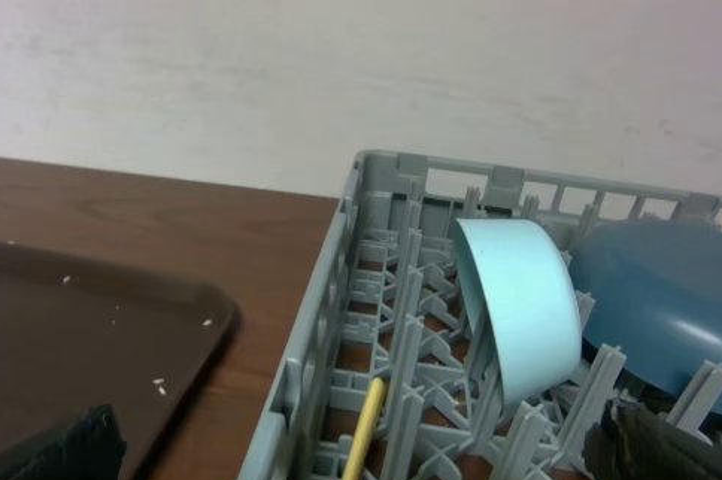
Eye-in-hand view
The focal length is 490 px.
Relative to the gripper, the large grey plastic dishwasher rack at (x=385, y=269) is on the right.
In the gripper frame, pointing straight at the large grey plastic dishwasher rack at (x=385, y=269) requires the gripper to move down.
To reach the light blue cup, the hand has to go right.
